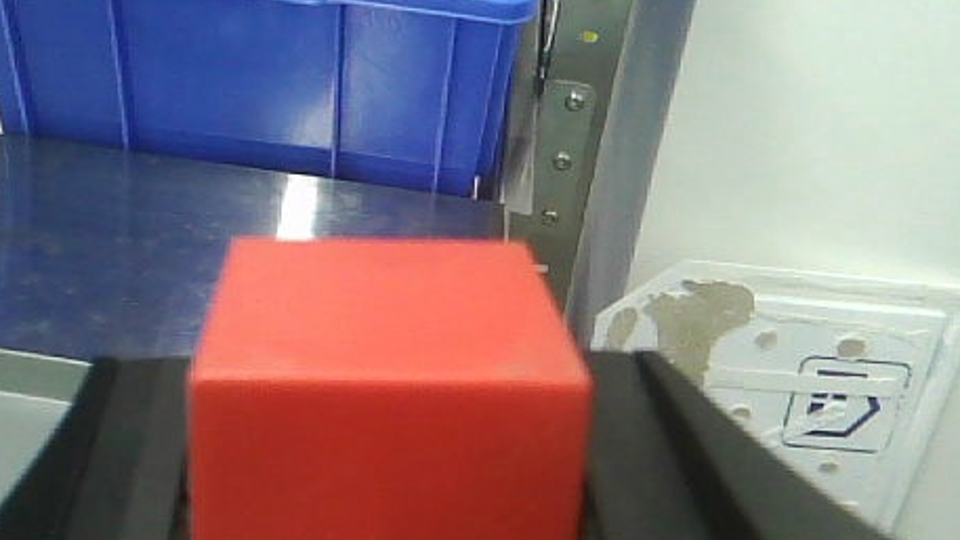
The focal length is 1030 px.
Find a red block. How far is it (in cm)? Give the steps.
Location: (389, 389)
Edge pixels: (190, 461), (582, 461)
Span in pixels = 582 - 190 = 392 px
Real span: about 3.2 cm
Depth = focal length * real span / span in pixels = 1030 * 3.2 / 392 = 8.4 cm
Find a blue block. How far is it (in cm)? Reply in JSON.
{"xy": [335, 36], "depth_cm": 60.0}
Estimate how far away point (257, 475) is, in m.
0.085
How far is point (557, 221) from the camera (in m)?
0.789
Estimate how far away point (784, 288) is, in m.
0.877
